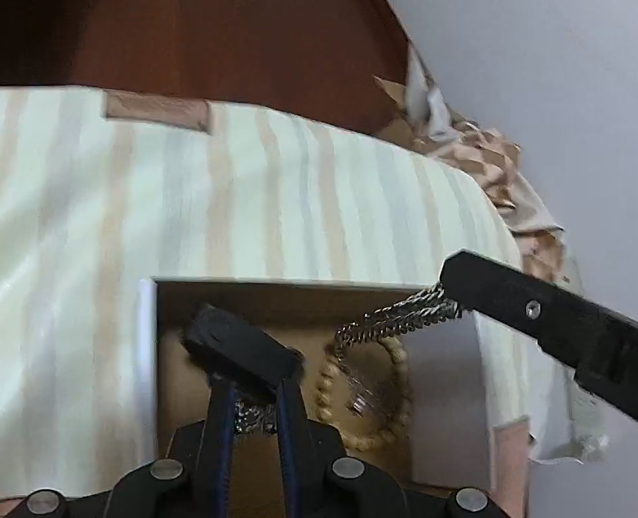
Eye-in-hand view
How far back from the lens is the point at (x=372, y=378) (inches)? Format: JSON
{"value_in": 9.7}
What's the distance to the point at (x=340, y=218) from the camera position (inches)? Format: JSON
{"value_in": 11.0}
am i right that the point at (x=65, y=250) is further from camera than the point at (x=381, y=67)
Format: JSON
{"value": false}
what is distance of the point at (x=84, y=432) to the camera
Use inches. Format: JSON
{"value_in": 6.2}
